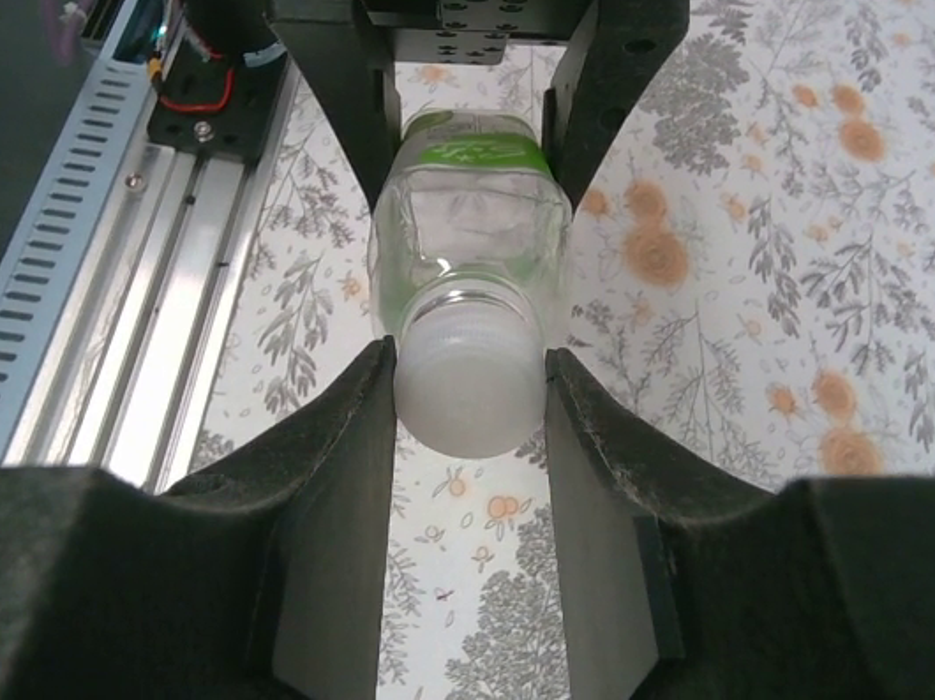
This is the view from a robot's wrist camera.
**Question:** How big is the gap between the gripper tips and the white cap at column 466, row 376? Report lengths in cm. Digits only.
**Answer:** 1.1

